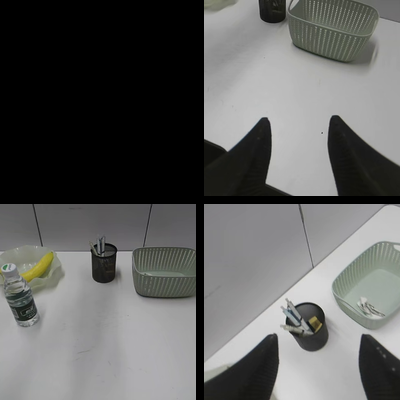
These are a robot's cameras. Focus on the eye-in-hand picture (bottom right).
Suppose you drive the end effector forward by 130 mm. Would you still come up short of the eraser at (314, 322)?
Yep
